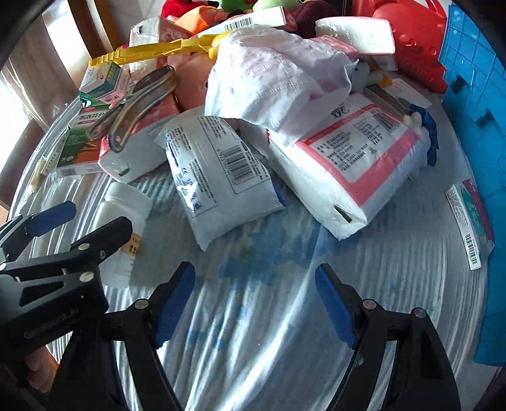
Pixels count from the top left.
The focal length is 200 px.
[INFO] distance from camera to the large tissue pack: 10.6 cm.
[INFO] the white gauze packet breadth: 6.1 cm.
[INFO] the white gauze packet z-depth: 13.2 cm.
